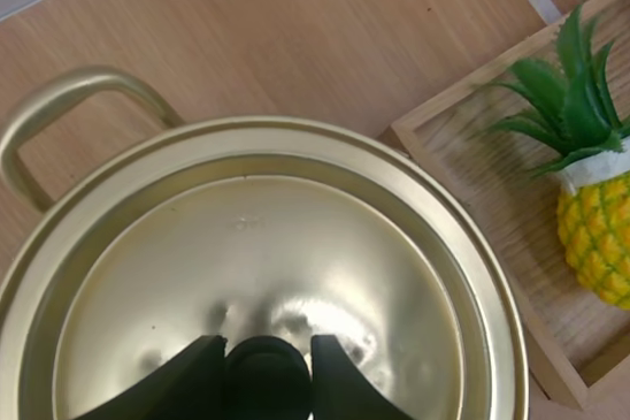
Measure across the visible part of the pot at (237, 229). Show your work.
Actual size ≈ 15.5 cm
Edges: (15, 259), (503, 277)
Size in the image = sqrt((503 - 15)^2 + (277 - 259)^2) = 488 px
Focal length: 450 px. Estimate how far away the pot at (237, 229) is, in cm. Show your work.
Distance = focal length * actual size / size in the image = 450 * 15.5 / 488 = 14.3 cm
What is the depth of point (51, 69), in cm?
21.3
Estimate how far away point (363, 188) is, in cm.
15.3
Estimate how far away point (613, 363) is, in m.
0.211
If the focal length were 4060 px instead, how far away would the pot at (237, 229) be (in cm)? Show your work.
Distance = focal length * actual size / size in the image = 4060 * 15.5 / 488 = 129.0 cm
